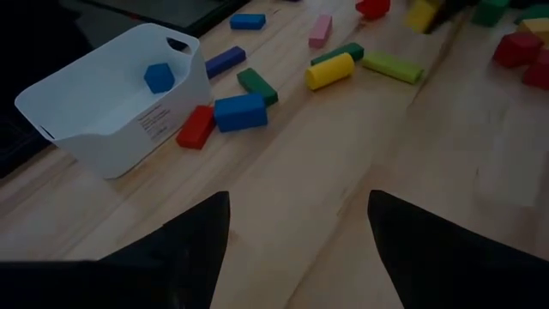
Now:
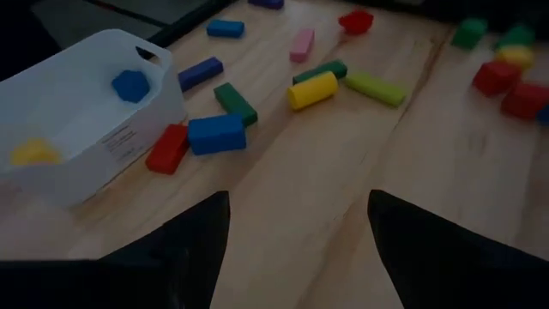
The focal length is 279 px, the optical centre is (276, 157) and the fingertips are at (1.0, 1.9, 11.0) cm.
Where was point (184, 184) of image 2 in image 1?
[211, 158]
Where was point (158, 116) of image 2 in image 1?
[187, 98]
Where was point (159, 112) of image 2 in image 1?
[188, 95]
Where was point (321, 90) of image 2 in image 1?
[338, 70]
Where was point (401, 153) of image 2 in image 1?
[417, 126]
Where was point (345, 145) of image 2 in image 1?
[361, 120]
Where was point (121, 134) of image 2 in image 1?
[154, 113]
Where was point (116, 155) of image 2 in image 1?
[150, 133]
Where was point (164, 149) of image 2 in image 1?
[193, 128]
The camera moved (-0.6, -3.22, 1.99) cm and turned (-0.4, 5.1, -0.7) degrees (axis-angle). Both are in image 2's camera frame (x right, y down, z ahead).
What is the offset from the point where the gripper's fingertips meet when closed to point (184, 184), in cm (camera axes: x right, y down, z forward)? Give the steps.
Match in image 1: (211, 158)
Lens distortion: small
Corrected for the turn = (211, 158) rotated by (0.4, -5.1, 0.7) degrees = (184, 155)
Parallax in y = 155 - 184 = -29 px
Pixels from centre = 155 - 157 = -2 px
Depth = (focal length * move down - pixels from centre * move ahead) / parallax = (279 * (-3.22) - (-2) * 1.99) / (-29) = (-898.38 - (-3.98)) / (-29) = -894.4 / (-29) = 30.8 cm
Right of the camera = (x - centre x) * depth / focal length = (184 - 276) * 30.8 / 279 = -10.2 cm
Down from the camera = (y - centre y) * depth / focal length = (184 - 157) * 30.8 / 279 = 3.0 cm
From the fingertips = (right, down, depth) - fingertips = (-10.2, 3.0, 30.8) - (1.0, 1.9, 11.0) = (-11.2, 1.1, 19.8) cm
Between the fingers? no
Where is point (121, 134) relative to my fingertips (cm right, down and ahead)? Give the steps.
Match in image 1: (154, 113)
Lens distortion: small
Corrected for the turn = (154, 113) rotated by (0.4, -5.1, 0.7) degrees = (124, 107)
Parallax in y = 107 - 134 = -27 px
Pixels from centre = 107 - 157 = -50 px
Depth = (focal length * move down - pixels from centre * move ahead) / parallax = (279 * (-3.22) - (-50) * 1.99) / (-27) = (-898.38 - (-99.5)) / (-27) = -798.88 / (-27) = 29.6 cm
Right of the camera ≈ -16.6 cm
Down from the camera ≈ -2.4 cm
From the fingertips = (right, down, depth) - fingertips = (-16.6, -2.4, 29.6) - (1.0, 1.9, 11.0) = (-17.6, -4.3, 18.6) cm
Between the fingers? no
